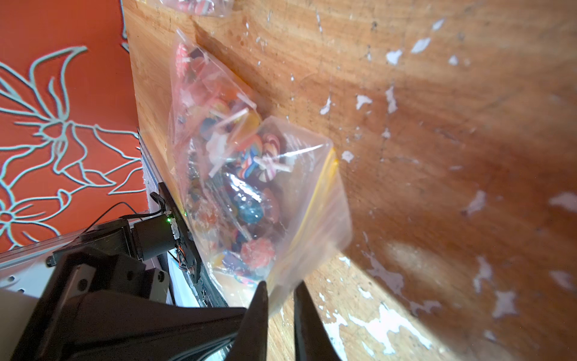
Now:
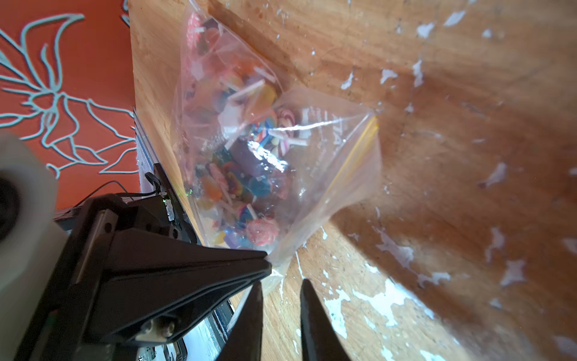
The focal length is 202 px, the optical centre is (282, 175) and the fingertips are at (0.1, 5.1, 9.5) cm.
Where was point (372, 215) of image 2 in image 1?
[360, 239]
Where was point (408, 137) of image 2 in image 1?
[388, 163]
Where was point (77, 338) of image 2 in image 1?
out of view
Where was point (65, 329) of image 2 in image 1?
out of view
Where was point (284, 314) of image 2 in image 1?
[286, 335]
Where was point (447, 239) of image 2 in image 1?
[434, 267]
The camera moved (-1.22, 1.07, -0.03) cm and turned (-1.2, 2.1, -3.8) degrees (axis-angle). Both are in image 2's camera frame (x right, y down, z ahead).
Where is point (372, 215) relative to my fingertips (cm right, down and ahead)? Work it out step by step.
Match in image 1: (360, 239)
Lens distortion: small
With the camera's turn undone = (360, 239) rotated by (1.2, -2.1, 3.8) degrees = (347, 238)
Parallax in x = 347 - 372 = -25 px
Pixels from centre = 347 - 282 = 65 px
Depth = (focal length · move right - pixels from centre · move ahead) / parallax = (202 · (-1.22) - 65 · (-0.03)) / (-25) = (-246.44 - (-1.95)) / (-25) = -244.49 / (-25) = 9.8 cm
Right of the camera = (x - centre x) · depth / focal length = (372 - 282) · 9.8 / 202 = 4.4 cm
Down from the camera = (y - centre y) · depth / focal length = (215 - 175) · 9.8 / 202 = 1.9 cm
Offset = (right, down, depth) - fingertips = (4.4, 1.9, 9.8) - (0.1, 5.1, 9.5) = (4.3, -3.2, 0.3) cm
Between the fingers? no
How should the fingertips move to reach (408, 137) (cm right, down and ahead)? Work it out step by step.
Match in image 1: (388, 163)
Lens distortion: small
With the camera's turn undone = (388, 163) rotated by (1.2, -2.1, 3.8) degrees = (380, 166)
Parallax in y = 166 - 137 = 29 px
Pixels from centre = 166 - 175 = -9 px
Depth = (focal length · move down - pixels from centre · move ahead) / parallax = (202 · 1.07 - (-9) · (-0.03)) / 29 = (216.14 - 0.27) / 29 = 215.87 / 29 = 7.4 cm
Right of the camera = (x - centre x) · depth / focal length = (408 - 282) · 7.4 / 202 = 4.6 cm
Down from the camera = (y - centre y) · depth / focal length = (137 - 175) · 7.4 / 202 = -1.4 cm
Offset = (right, down, depth) - fingertips = (4.6, -1.4, 7.4) - (0.1, 5.1, 9.5) = (4.5, -6.5, -2.1) cm
Between the fingers? no
